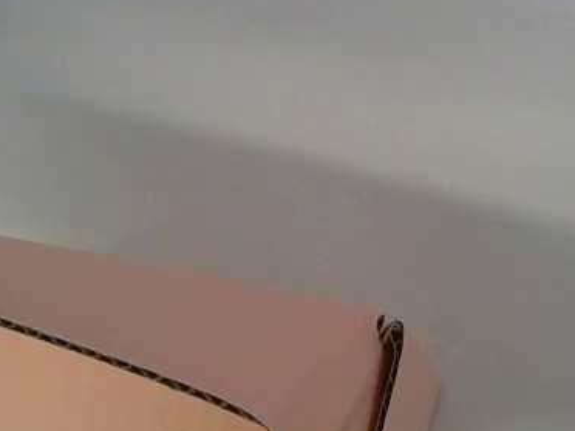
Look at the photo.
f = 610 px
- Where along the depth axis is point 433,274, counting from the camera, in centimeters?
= 20.6
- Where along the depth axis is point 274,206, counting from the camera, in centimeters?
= 23.3
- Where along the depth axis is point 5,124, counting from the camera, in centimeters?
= 28.6
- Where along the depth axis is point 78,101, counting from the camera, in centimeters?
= 28.1
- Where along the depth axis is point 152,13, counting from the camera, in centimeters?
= 29.0
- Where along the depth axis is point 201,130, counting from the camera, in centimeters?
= 25.6
